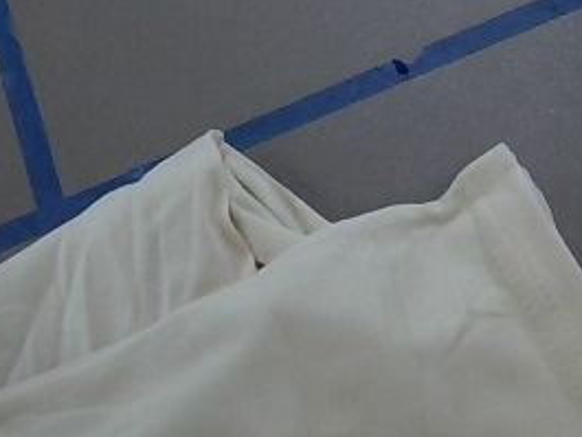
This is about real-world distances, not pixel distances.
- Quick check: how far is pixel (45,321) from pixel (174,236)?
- 46 mm.
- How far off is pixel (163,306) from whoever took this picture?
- 313 mm.
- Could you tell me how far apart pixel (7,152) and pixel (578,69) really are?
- 200 mm.
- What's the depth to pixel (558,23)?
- 337 mm.
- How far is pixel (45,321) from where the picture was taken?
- 318 mm.
